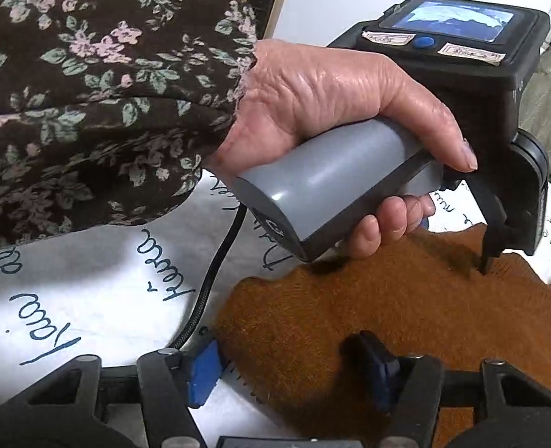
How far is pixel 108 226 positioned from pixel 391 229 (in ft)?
0.53

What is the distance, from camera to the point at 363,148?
5.80 inches

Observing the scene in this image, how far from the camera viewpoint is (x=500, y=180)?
18.5 cm

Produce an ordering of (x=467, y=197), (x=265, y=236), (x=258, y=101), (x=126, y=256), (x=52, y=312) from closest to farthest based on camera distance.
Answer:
(x=258, y=101) → (x=52, y=312) → (x=126, y=256) → (x=265, y=236) → (x=467, y=197)

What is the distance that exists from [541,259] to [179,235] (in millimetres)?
397

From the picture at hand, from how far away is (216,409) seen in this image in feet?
0.46

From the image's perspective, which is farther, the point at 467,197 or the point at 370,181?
the point at 467,197

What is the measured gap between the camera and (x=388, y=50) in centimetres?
18.6

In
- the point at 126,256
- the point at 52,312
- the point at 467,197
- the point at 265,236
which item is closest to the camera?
the point at 52,312

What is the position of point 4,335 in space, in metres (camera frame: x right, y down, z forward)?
(-0.129, 0.049, 0.136)

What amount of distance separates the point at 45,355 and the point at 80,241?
0.247 ft

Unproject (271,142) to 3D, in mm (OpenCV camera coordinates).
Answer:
(-2, -32, 142)

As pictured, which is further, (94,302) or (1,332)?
(94,302)

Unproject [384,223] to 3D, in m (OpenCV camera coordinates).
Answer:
(0.050, -0.001, 0.166)

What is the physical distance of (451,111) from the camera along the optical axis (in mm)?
165

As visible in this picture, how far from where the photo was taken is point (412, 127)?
0.500 ft

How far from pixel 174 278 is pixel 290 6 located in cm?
105.8

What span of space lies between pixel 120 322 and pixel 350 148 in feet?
0.44

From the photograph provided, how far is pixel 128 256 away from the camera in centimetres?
20.0

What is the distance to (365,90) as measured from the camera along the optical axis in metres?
0.14

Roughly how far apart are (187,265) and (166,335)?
49 millimetres

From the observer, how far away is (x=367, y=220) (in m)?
0.16

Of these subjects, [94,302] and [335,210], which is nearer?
[335,210]
